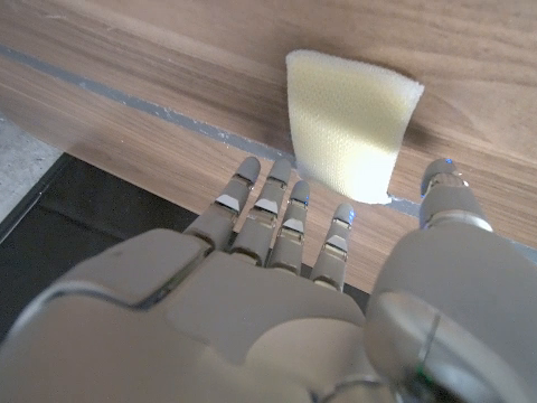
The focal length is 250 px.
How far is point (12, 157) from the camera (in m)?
0.558
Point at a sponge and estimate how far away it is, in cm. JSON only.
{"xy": [349, 123], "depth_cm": 14.4}
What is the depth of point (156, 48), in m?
0.186
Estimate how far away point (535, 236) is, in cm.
17.7
